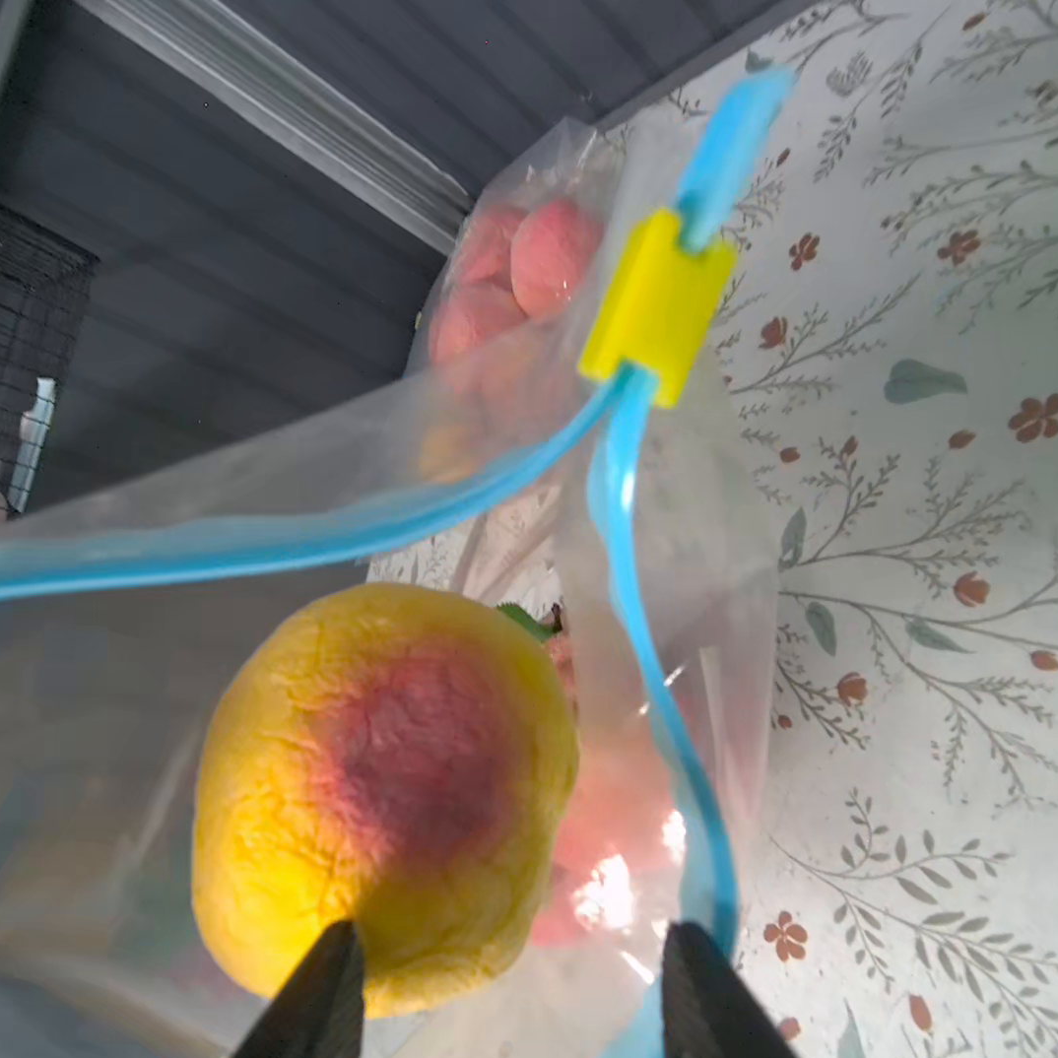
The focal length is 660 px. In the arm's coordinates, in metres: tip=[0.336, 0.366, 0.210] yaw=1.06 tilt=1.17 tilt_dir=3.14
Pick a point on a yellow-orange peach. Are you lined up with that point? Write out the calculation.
Yellow-orange peach: at (392, 789)
Going straight down, the gripper lands at: (993, 955)
Error right in the picture ≈ -0.008 m
Error up in the picture ≈ 0.020 m
Picture right, in the arm's axes = (cos(yaw), sin(yaw)) = (cos(1.06), sin(1.06)) = (0.489, 0.872)
Picture up, in the arm's axes = (-sin(yaw), cos(yaw)) = (-0.872, 0.489)
Move = error right × picture right + error up × picture up = -0.008 × (0.489, 0.872) + 0.020 × (-0.872, 0.489) = (-0.021, 0.003) m
New position = tip + move = (0.336, 0.366) + (-0.021, 0.003) = (0.315, 0.369) m
Distance to move = √((-0.021)² + 0.003²) = 0.021 m
Lined up (within 0.02 m)? 0.021 ≥ 0.02, so no
